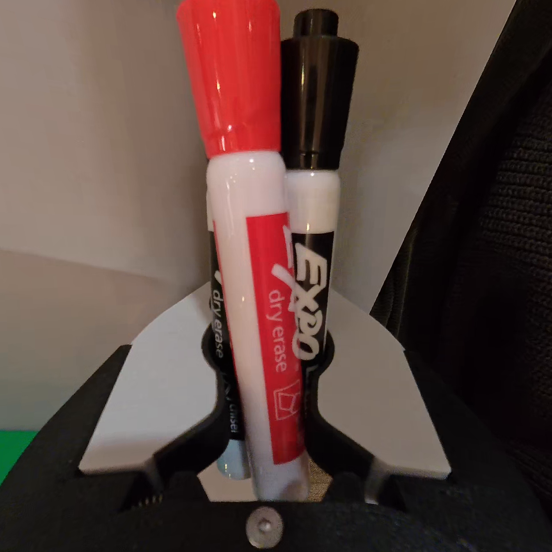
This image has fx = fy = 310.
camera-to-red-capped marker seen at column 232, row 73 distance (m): 0.06
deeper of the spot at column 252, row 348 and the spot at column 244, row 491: spot at column 244, row 491
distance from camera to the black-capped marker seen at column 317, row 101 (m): 0.07
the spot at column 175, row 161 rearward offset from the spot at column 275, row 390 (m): 0.05
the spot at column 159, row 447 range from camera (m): 0.06
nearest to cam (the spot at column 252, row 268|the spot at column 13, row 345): spot at column 252, row 268
